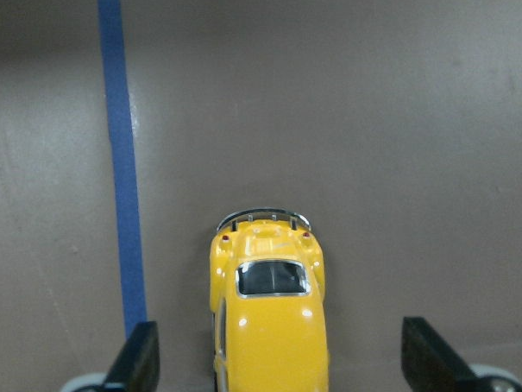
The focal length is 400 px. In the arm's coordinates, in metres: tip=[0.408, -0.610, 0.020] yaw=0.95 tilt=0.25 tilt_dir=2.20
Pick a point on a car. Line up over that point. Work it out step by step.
Car: pixel (266, 253)
Going straight down, the gripper lands at: (278, 332)
Gap right in the picture ~ -0.005 m
Gap up in the picture ~ 0.031 m
Picture right, in the arm's axes = (cos(yaw), sin(yaw)) = (cos(0.95), sin(0.95)) = (0.582, 0.813)
Picture up, in the arm's axes = (-sin(yaw), cos(yaw)) = (-0.813, 0.582)
Move = gap right * picture right + gap up * picture up = -0.005 * (0.582, 0.813) + 0.031 * (-0.813, 0.582) = (-0.028, 0.014) m
Goal = tip + move = (0.408, -0.610) + (-0.028, 0.014) = (0.380, -0.596) m
Distance to move = sqrt((-0.028)**2 + 0.014**2) = 0.031 m
Lined up to begin with (within 0.02 m)? 0.031 >= 0.02, so no
